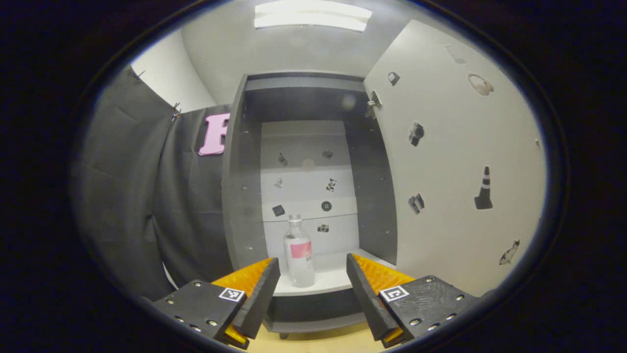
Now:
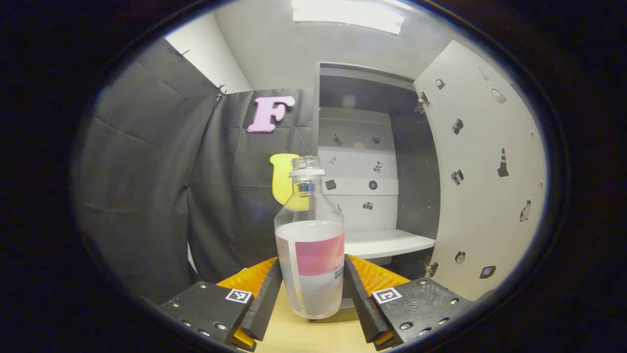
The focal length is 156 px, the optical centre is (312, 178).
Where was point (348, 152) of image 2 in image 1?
[294, 171]
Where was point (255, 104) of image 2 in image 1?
[206, 123]
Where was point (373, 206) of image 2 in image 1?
[328, 228]
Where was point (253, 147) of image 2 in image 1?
[205, 172]
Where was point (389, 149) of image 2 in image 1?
[344, 162]
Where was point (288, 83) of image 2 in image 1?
hidden
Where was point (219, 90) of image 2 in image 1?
[175, 110]
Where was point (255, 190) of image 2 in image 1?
[211, 217]
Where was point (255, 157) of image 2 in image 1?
[208, 182]
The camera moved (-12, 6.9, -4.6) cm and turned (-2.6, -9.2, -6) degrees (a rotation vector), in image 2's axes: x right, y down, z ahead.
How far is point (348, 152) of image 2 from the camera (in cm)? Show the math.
Match in image 1: (294, 171)
Lens distortion: small
Corrected for the turn = (294, 171) rotated by (2.6, 9.2, 6) degrees = (320, 163)
Shift in x = 320 - 348 = -28 px
Pixels from centre = 320 - 312 = 8 px
Depth = (focal length * move right - pixels from centre * move ahead) / shift = (156 * (-12) - 8 * (-4.6)) / (-28) = (-1872 - (-36.8)) / (-28) = -1835.2 / (-28) = 65.5 cm
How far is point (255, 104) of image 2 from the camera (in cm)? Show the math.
Match in image 1: (206, 123)
Lens distortion: too large to triangulate
Depth by eye ≈ 94.6 cm
